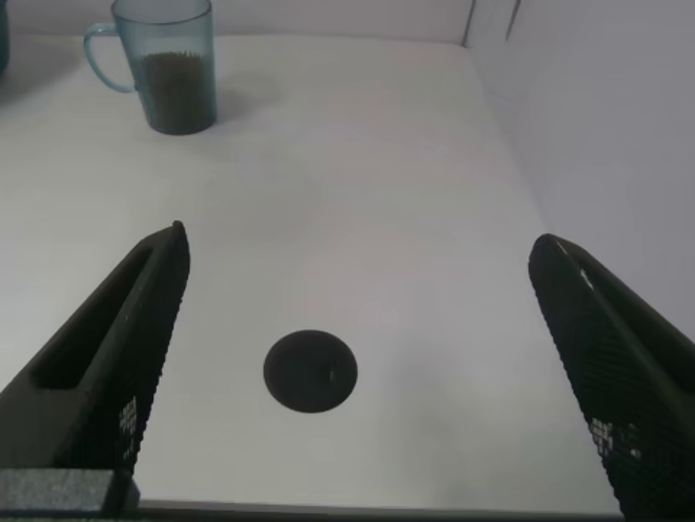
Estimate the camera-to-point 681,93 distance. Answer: In camera coordinates, point 681,93 has a depth of 28.0 cm.
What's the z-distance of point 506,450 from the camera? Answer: The distance from the camera to point 506,450 is 27.1 cm.
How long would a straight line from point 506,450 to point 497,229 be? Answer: The vector from point 506,450 to point 497,229 has a length of 18.9 cm.
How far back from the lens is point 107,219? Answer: Point 107,219 sits 36.5 cm from the camera.
